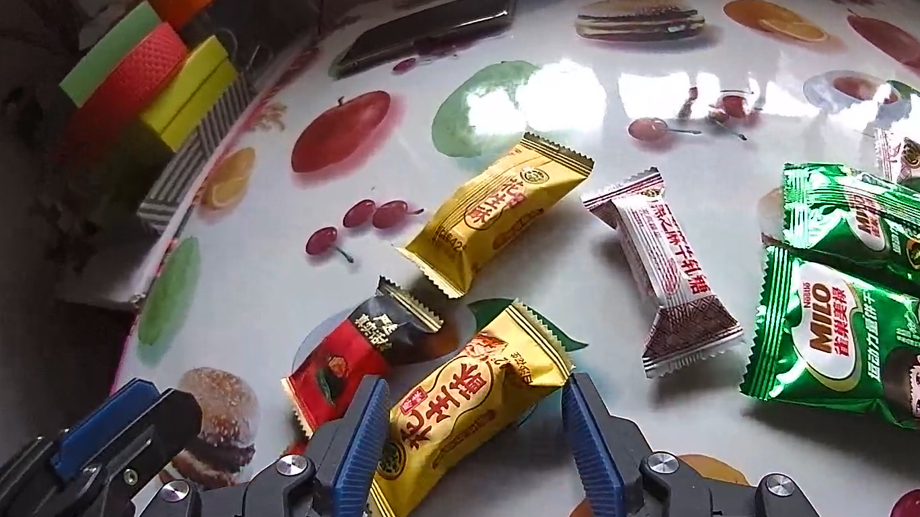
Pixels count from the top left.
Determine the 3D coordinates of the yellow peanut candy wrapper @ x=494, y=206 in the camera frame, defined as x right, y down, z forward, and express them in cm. 0.8, -2.6, 15.3
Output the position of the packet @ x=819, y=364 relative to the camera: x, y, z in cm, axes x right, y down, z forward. 10.3, 2.6, 8.9
